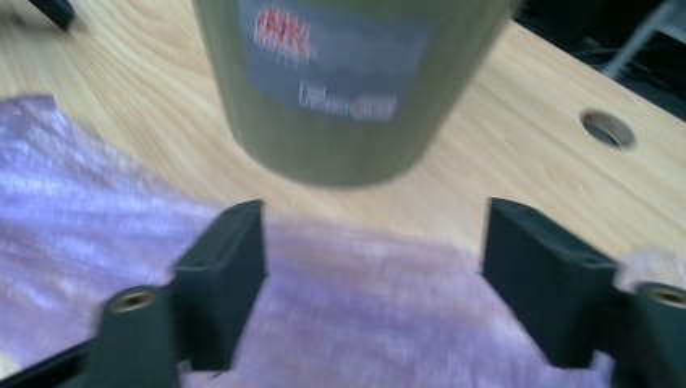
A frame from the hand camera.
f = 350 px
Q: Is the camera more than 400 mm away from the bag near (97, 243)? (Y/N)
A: N.
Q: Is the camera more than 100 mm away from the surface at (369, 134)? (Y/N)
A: Y.
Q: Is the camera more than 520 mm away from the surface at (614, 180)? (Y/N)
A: N.
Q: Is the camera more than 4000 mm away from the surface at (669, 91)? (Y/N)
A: N.
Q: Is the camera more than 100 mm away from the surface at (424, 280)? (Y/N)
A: Y.
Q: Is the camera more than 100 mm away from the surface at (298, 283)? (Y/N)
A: Y.
